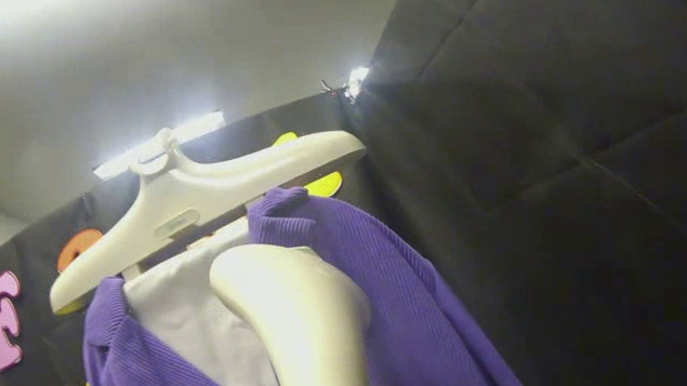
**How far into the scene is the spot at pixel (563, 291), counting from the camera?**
603 mm.

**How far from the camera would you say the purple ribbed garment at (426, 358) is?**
221 mm.

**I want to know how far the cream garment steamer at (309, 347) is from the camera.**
119 mm.

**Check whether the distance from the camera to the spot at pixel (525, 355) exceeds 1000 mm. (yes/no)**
No.

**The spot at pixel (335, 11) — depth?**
2379 mm.

